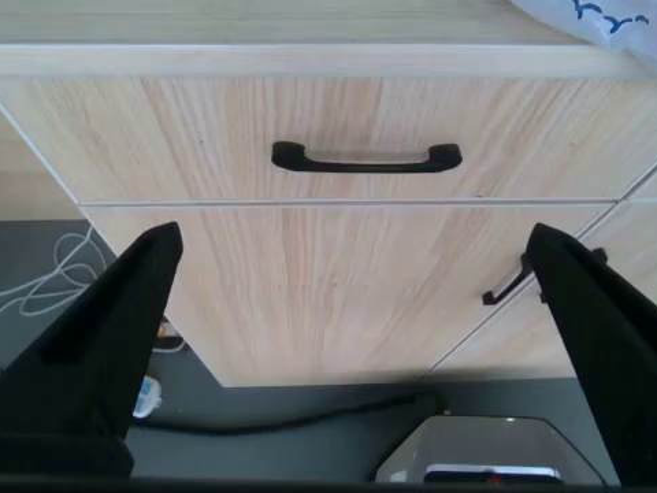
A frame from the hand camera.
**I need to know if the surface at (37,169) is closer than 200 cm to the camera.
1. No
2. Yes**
2.

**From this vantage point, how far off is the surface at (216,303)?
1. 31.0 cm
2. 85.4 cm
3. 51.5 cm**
3.

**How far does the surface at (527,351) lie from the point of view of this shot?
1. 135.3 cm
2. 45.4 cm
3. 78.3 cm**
3.

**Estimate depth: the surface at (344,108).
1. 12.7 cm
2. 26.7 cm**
2.

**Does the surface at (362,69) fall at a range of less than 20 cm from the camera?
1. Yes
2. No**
2.

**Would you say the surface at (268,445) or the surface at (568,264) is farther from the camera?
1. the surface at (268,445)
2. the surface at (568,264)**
1.

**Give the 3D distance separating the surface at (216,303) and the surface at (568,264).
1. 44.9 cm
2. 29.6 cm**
1.

